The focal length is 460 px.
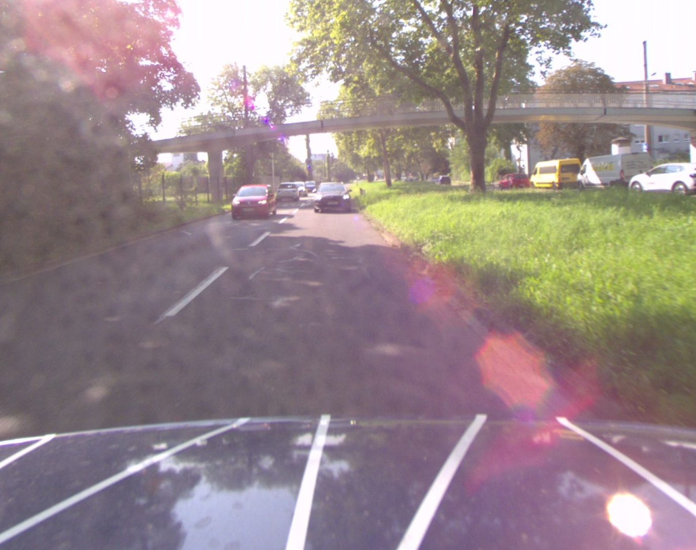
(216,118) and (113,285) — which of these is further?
(216,118)

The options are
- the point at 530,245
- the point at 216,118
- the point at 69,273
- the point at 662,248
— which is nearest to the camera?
the point at 662,248

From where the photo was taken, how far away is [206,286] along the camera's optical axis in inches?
299

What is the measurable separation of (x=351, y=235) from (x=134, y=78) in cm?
881

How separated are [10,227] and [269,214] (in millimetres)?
11732

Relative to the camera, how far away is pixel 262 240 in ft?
42.6

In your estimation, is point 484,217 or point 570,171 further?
point 570,171

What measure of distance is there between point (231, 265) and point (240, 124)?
98.1 ft

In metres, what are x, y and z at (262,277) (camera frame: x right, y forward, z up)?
(-1.53, 8.19, 0.00)

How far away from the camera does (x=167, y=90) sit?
14.5m

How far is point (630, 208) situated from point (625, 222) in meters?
3.04

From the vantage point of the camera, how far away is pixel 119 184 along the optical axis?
41.7 ft

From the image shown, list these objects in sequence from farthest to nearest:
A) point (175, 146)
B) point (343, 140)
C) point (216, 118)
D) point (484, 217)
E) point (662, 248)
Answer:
point (343, 140) > point (216, 118) > point (175, 146) > point (484, 217) > point (662, 248)

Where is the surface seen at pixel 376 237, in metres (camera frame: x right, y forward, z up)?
(0.75, 13.23, 1.13)

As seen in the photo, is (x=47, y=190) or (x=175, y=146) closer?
(x=47, y=190)

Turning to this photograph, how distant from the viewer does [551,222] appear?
8.78 metres

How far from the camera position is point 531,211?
11134 millimetres

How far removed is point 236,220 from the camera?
1953cm

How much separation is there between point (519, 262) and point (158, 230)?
12042 millimetres

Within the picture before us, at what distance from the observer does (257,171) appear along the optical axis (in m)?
37.5

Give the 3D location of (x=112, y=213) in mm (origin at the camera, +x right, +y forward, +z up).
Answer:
(-6704, 12605, 1745)

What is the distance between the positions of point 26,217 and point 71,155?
6.75 feet

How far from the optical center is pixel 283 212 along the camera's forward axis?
960 inches
